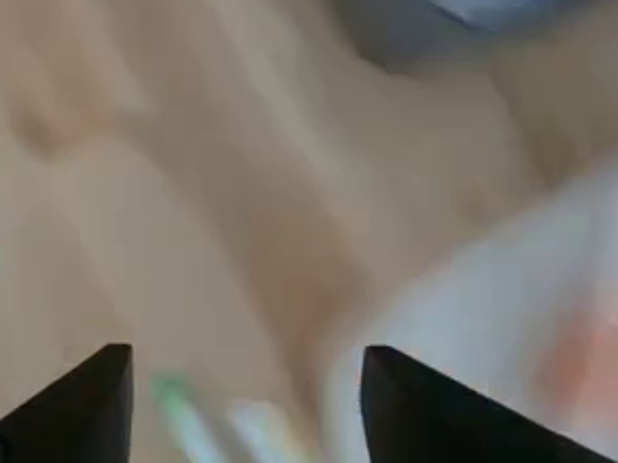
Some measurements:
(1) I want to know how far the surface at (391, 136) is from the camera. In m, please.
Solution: Depth: 0.252 m.
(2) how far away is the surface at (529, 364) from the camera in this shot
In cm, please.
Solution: That's 26.0 cm.
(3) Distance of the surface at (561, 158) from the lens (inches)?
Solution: About 10.3 in.
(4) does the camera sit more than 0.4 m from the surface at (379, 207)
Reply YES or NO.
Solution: NO.
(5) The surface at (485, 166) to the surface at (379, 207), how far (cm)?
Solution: 4.0 cm
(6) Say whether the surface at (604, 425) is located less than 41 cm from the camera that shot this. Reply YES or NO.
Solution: YES.
